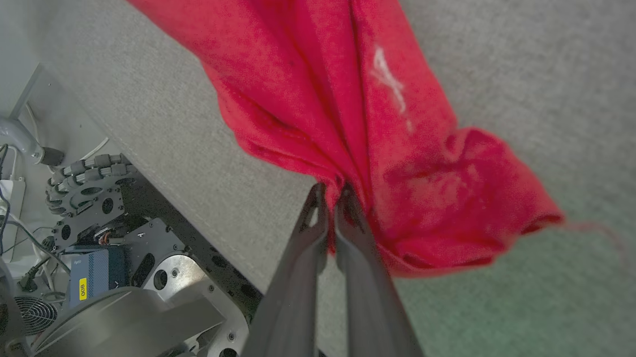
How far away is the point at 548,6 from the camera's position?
0.078 metres

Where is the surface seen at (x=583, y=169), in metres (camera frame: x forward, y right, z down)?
(0.076, 0.079, -0.003)

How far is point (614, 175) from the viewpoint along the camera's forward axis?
0.073m

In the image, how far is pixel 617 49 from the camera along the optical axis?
2.82 inches

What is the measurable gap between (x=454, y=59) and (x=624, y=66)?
4.7cm

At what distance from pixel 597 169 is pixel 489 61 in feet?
0.151

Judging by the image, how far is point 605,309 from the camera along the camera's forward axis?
78 millimetres

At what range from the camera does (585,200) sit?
7.7cm

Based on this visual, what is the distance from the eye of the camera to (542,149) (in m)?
0.081

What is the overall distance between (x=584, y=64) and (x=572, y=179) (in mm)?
34

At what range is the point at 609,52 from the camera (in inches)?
2.85

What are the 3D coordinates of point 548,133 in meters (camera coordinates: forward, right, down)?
(0.080, 0.071, -0.014)

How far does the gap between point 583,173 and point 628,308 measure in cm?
4.4

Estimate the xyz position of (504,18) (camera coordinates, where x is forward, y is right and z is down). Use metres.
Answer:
(0.084, 0.060, -0.052)

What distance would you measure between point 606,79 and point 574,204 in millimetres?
37

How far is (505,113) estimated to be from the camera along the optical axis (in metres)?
0.086

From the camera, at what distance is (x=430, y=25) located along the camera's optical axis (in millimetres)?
96
